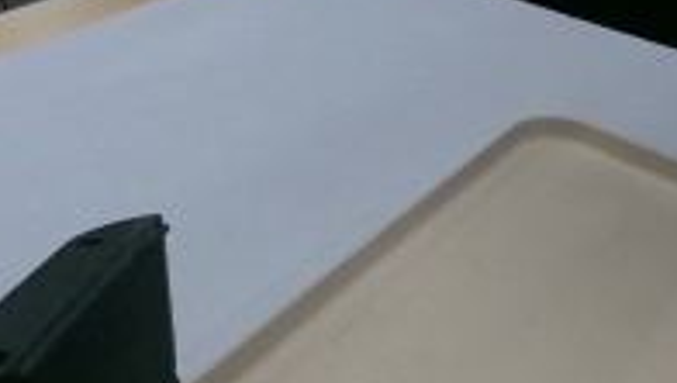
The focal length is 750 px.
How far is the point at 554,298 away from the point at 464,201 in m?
0.074

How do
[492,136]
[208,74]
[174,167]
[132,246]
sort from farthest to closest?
[208,74], [492,136], [174,167], [132,246]

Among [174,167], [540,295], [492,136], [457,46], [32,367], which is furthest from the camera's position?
[457,46]

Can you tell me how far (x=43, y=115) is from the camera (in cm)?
43.5

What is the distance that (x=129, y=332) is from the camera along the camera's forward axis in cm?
8.7

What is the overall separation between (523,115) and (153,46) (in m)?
0.248

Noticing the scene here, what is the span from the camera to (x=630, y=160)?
1.345 feet

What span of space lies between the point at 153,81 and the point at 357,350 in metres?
0.253

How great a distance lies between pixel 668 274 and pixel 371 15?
1.035 ft

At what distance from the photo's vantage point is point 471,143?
0.432m

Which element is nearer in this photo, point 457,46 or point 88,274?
point 88,274

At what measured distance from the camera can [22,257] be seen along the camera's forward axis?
0.340 meters

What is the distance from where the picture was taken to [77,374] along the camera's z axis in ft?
0.248

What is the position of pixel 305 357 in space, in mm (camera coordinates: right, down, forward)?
(-12, 65, 293)

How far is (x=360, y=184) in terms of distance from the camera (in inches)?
15.54

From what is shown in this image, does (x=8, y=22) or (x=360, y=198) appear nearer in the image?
(x=360, y=198)

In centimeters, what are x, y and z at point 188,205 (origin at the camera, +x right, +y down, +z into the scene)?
(-7.3, 0.7, 37.5)

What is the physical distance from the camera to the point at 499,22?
0.576 meters

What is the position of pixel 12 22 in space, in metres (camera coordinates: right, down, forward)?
(-0.230, -0.120, 0.551)

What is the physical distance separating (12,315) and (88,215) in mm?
303

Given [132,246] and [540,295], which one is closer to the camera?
[132,246]

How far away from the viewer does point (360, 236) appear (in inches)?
14.19

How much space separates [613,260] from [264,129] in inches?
8.07
